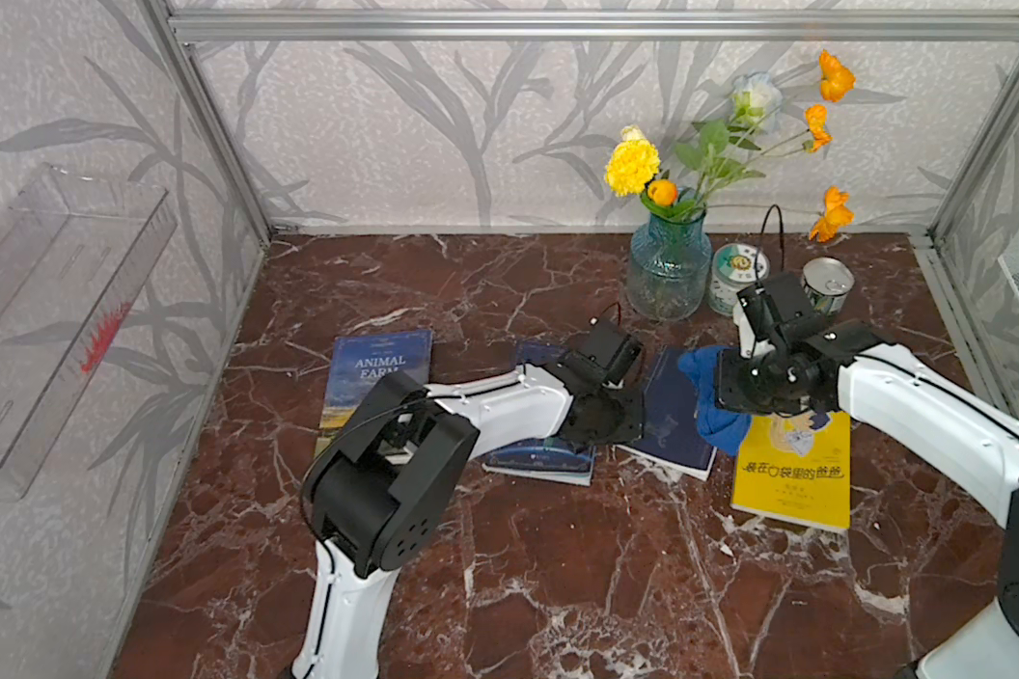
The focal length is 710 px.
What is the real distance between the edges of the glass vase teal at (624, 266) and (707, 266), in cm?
12.1
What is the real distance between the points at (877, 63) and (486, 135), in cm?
59.6
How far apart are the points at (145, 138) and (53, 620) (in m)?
0.593
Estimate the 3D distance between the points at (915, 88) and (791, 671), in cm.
82.9
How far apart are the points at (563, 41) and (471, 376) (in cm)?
50.2
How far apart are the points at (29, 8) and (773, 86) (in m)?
0.909
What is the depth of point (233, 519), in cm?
91.1
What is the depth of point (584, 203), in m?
1.240
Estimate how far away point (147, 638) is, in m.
0.831
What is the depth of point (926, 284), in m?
1.176
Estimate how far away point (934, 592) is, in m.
0.852
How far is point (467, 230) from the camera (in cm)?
125.3
